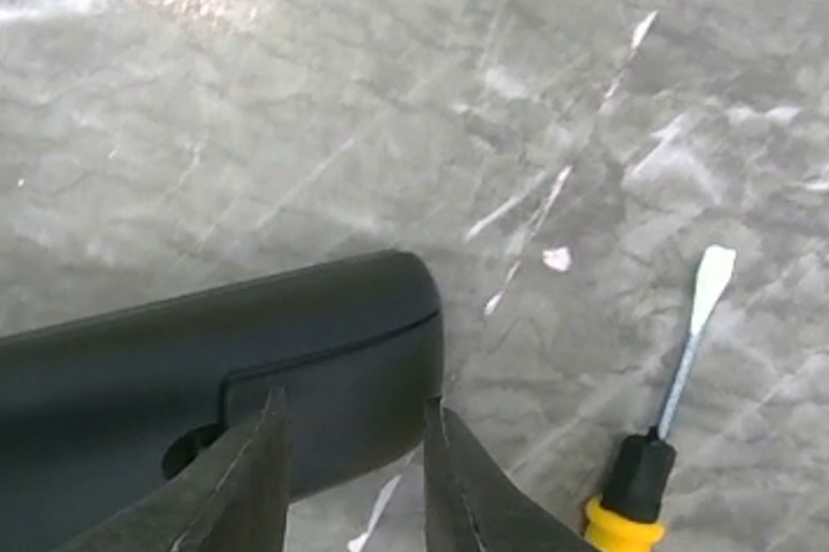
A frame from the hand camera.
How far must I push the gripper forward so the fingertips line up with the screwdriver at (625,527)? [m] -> 0.020 meters
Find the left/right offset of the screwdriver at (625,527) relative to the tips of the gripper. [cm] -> right 6.2 centimeters
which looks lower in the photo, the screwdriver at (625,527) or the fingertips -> the screwdriver at (625,527)
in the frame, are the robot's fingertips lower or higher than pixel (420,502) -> higher
